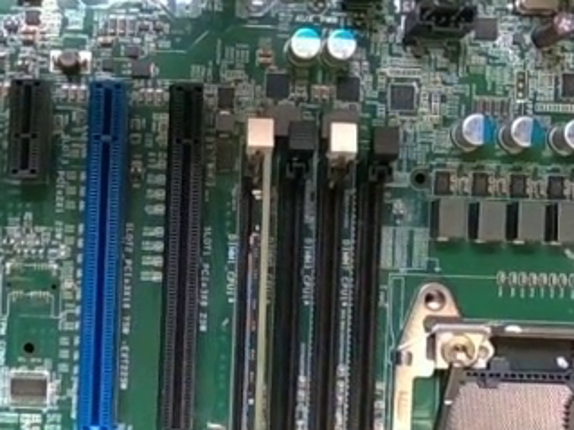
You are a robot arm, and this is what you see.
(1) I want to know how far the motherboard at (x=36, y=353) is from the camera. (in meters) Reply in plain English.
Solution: In this image, the depth of the motherboard at (x=36, y=353) is roughly 0.180 m.
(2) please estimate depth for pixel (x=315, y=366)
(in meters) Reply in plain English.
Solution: The camera sees pixel (x=315, y=366) at a depth of 0.188 m.
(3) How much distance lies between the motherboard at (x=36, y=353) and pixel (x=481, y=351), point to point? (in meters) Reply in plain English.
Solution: Pixel (x=481, y=351) lies at a distance from the motherboard at (x=36, y=353) of about 0.118 m.
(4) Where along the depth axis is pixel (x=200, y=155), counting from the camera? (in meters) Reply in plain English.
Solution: The distance between the lens and pixel (x=200, y=155) is 0.183 m.
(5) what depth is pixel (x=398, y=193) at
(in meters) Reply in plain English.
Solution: Pixel (x=398, y=193) sits 0.195 m from the camera.
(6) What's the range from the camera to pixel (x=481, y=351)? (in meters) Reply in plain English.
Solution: By my estimate, pixel (x=481, y=351) is 0.193 m from the camera.
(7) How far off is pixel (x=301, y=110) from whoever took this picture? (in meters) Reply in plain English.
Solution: Pixel (x=301, y=110) has a depth from the camera of 0.193 m.
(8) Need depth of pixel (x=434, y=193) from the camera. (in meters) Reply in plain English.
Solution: Pixel (x=434, y=193) lies at roughly 0.196 m from the camera.
